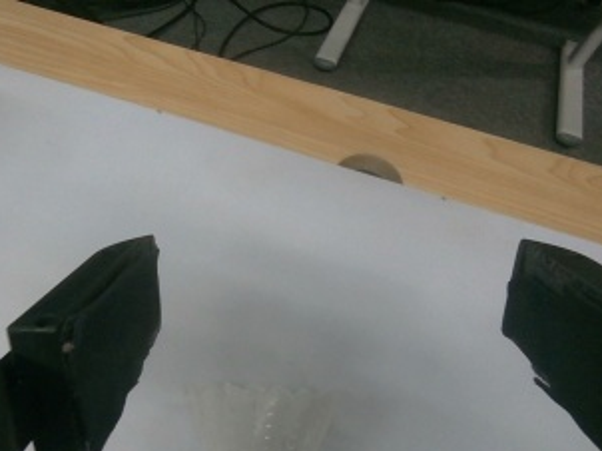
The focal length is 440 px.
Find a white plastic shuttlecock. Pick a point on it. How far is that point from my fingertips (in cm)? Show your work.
Where the fingertips would meet: at (322, 264), depth ≈ 11.2 cm
White plastic shuttlecock: at (264, 424), depth ≈ 20.5 cm
Forward = object depth − fingertip depth = 20.5 − 11.2 = 9.3 cm
Right of the fingertips ≈ -2.0 cm
Down from the fingertips ≈ 8.1 cm
Distance = √(forward² + right² + down²) = √(9.3² + (-2.0)² + 8.1²) = 12.5 cm
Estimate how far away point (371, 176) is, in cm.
28.8
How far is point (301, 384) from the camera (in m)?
0.216
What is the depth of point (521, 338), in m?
0.088
